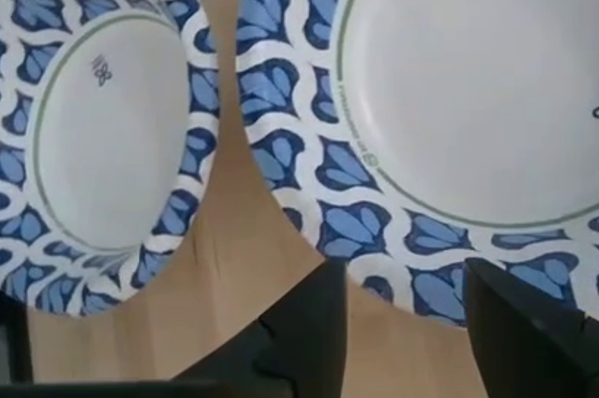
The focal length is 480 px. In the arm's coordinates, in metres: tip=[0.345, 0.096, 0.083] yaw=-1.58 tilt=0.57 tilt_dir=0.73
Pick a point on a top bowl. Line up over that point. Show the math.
Top bowl: at (78, 101)
Where the gripper would land: (452, 265)
Offset right in the picture ≈ -0.230 m
Offset up in the picture ≈ 0.080 m
Picture right, in the arm's axes = (cos(yaw), sin(yaw)) = (cos(-1.58), sin(-1.58)) = (-0.009, -1.000)
Picture up, in the arm's axes = (-sin(yaw), cos(yaw)) = (1.000, -0.009)
Move = offset right × picture right + offset up × picture up = -0.230 × (-0.009, -1.000) + 0.080 × (1.000, -0.009) = (0.082, 0.229) m
New position = tip + move = (0.345, 0.096) + (0.082, 0.229) = (0.427, 0.325) m
Distance to move = √(0.082² + 0.229²) = 0.243 m
Already lined up (within 0.02 m)? 0.243 ≥ 0.02, so no
